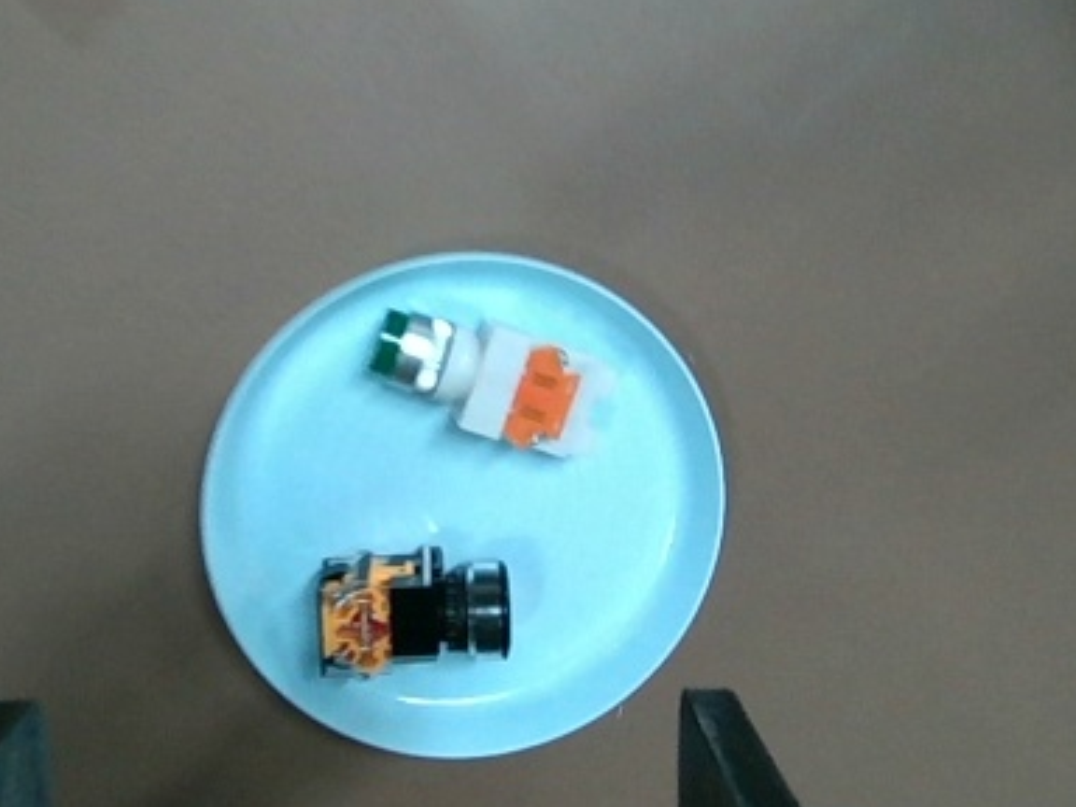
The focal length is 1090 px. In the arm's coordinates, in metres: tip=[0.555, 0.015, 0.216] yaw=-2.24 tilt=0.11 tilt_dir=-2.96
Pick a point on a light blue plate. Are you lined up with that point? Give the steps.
Light blue plate: at (332, 463)
Where the gripper would land: (359, 387)
Error right in the picture ~ -0.011 m
Error up in the picture ~ -0.026 m
Picture right, in the arm's axes = (cos(yaw), sin(yaw)) = (cos(-2.24), sin(-2.24)) = (-0.620, -0.784)
Picture up, in the arm's axes = (-sin(yaw), cos(yaw)) = (0.784, -0.620)
Move = error right * picture right + error up * picture up = -0.011 * (-0.620, -0.784) + (-0.026) * (0.784, -0.620) = (-0.014, 0.025) m
Target = tip + move = (0.555, 0.015) + (-0.014, 0.025) = (0.541, 0.040) m
Distance to move = sqrt((-0.014)**2 + 0.025**2) = 0.029 m
Lined up (within 0.02 m)? 0.029 >= 0.02, so no
